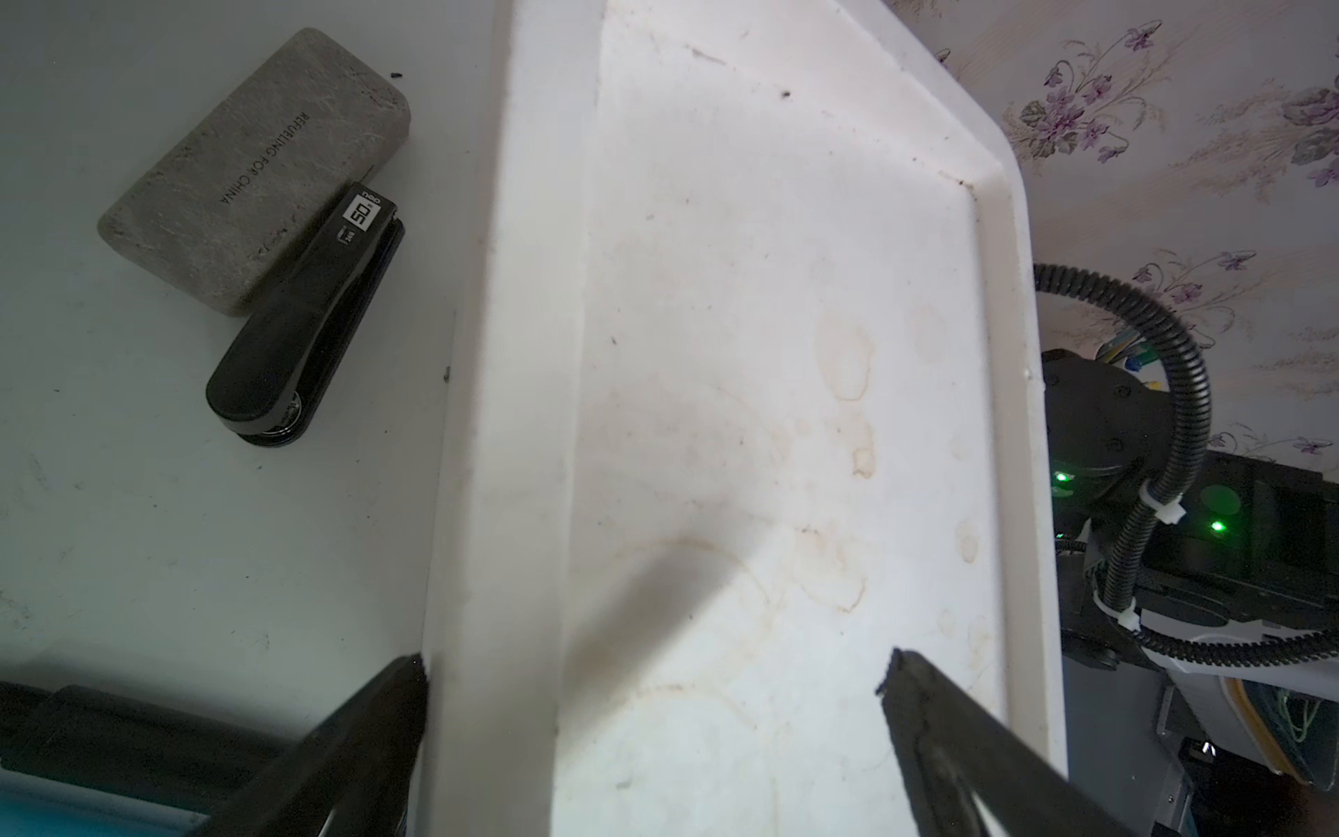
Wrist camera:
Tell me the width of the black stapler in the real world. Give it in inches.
2.1 inches
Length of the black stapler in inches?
5.8 inches
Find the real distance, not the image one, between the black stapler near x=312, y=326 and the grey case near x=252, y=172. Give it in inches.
3.6 inches
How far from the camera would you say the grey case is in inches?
10.2 inches
